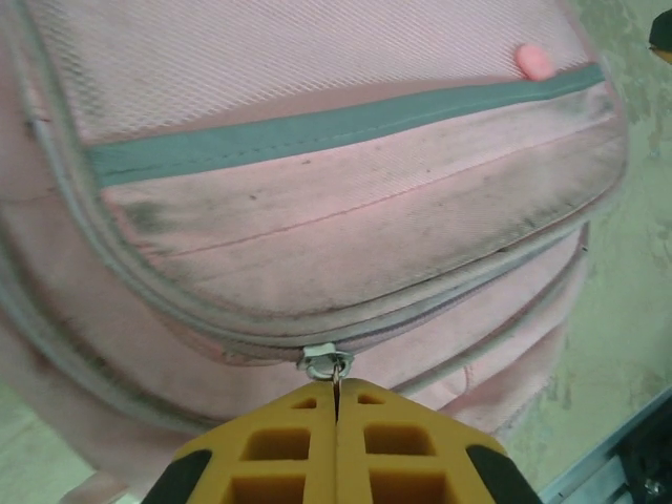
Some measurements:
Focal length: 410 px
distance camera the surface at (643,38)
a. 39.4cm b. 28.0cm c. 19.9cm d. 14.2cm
a
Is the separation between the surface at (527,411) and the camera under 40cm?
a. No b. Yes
b
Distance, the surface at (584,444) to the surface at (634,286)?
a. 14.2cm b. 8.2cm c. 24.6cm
a
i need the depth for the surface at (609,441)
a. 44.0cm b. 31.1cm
b
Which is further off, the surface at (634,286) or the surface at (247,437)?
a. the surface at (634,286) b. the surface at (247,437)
a
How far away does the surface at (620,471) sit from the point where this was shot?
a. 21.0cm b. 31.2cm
b
